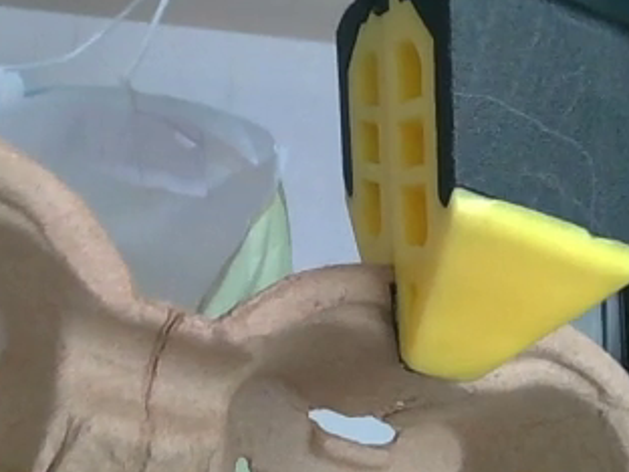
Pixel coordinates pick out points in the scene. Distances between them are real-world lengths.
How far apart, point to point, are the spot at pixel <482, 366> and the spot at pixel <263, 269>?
19.1 centimeters
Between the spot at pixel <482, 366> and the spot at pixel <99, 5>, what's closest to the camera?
The spot at pixel <482, 366>
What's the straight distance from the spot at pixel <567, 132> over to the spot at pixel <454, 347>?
4.0 centimeters
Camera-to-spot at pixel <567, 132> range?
12.0 centimeters
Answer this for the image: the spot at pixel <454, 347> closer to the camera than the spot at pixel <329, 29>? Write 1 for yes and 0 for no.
1
